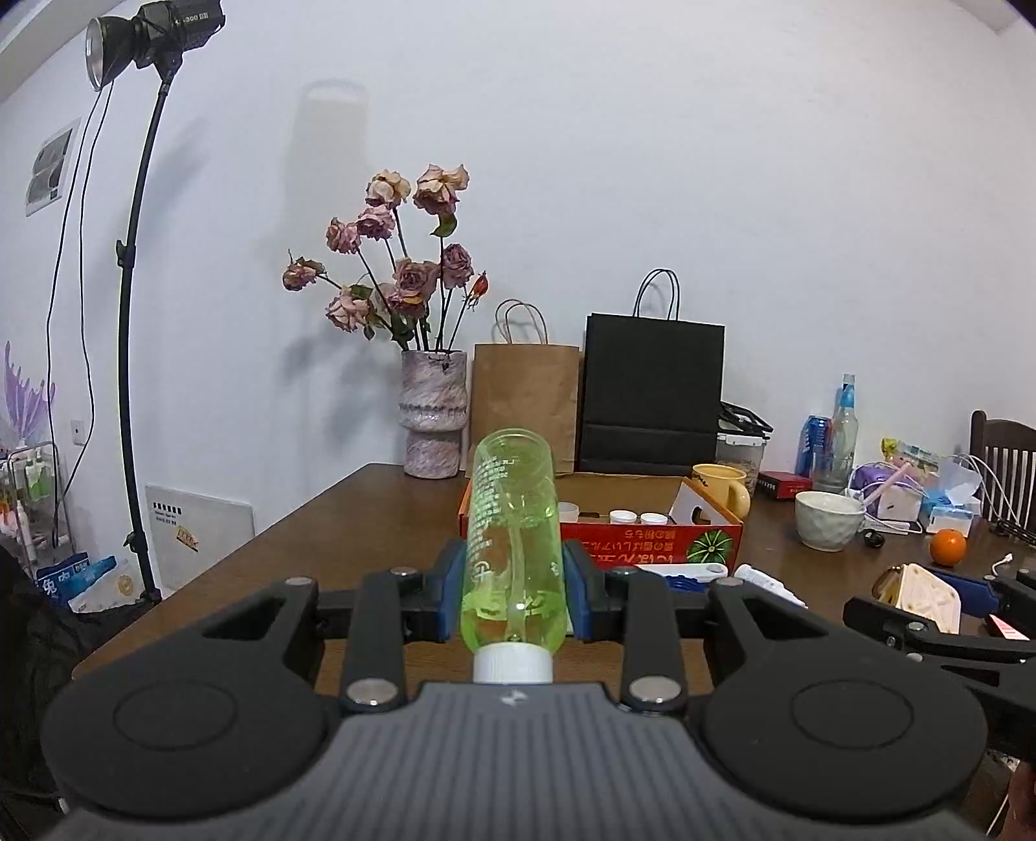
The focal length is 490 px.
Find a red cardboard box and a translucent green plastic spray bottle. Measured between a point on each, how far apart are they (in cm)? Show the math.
Red cardboard box: pixel (706, 532), depth ≈ 50.8 cm
Translucent green plastic spray bottle: pixel (512, 605), depth ≈ 11.7 cm
Offset in the image plane ≈ 22.6 cm
Depth offset = 50.8 − 11.7 = 39.1 cm
Distance = √(offset in the image plane² + depth offset²) = √(22.6² + 39.1²) = 45.2 cm
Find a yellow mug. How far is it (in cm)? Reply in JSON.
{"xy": [724, 483], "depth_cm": 71.1}
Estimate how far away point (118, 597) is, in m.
1.04
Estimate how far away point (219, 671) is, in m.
0.06
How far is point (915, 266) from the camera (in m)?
0.82
